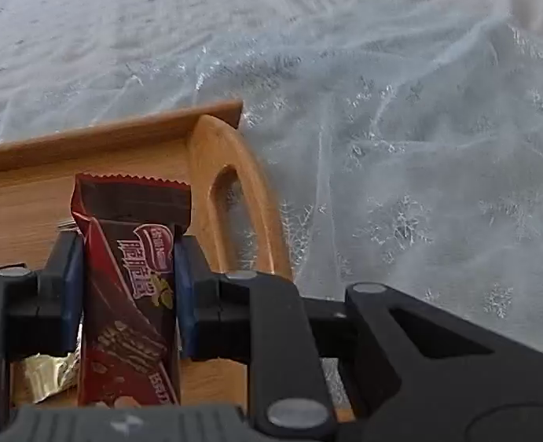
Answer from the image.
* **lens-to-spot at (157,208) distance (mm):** 143
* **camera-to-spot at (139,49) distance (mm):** 539
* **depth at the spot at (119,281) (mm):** 128
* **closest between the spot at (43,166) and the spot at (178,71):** spot at (43,166)
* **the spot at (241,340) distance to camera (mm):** 98
